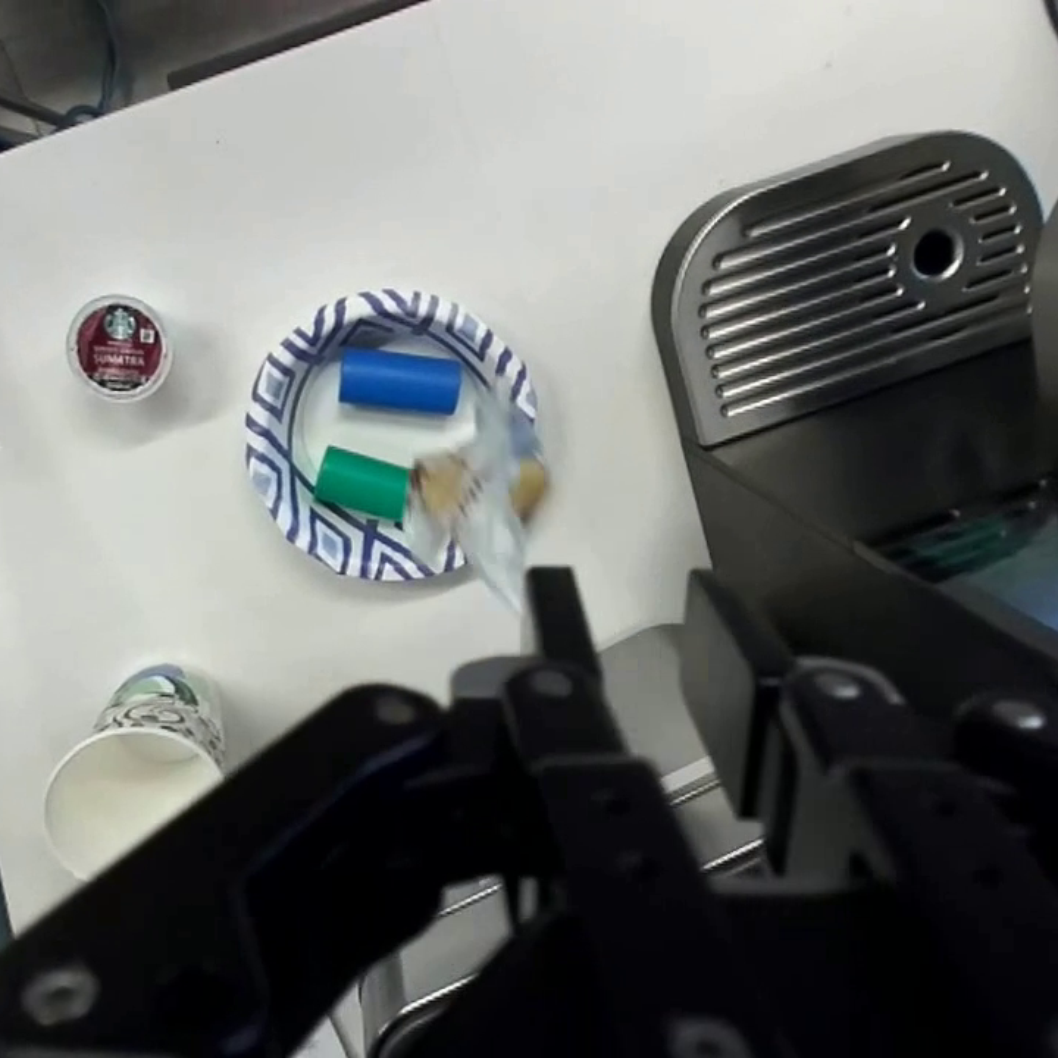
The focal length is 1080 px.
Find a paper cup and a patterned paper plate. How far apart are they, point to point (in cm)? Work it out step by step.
Paper cup: at (141, 769), depth ≈ 58.8 cm
Patterned paper plate: at (350, 541), depth ≈ 57.4 cm
Offset across the image ≈ 16.9 cm
Depth offset = 58.8 − 57.4 = 1.4 cm
Total distance = √(offset across the image² + depth offset²) = √(16.9² + 1.4²) = 17.0 cm
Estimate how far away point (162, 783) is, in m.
0.59
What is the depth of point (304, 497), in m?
0.57
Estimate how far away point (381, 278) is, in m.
0.56
